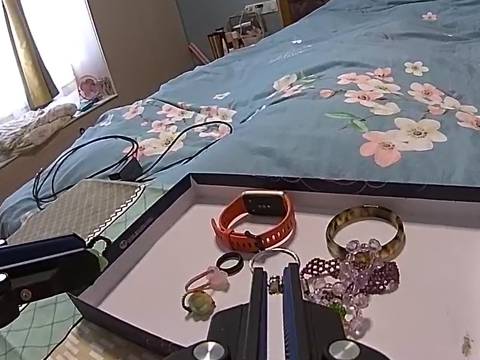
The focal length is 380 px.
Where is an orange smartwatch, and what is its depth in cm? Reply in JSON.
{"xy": [254, 202], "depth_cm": 34.5}
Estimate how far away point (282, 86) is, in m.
0.930
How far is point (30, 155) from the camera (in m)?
1.904
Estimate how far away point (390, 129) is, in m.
0.573
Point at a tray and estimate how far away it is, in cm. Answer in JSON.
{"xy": [439, 325], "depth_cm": 20.8}
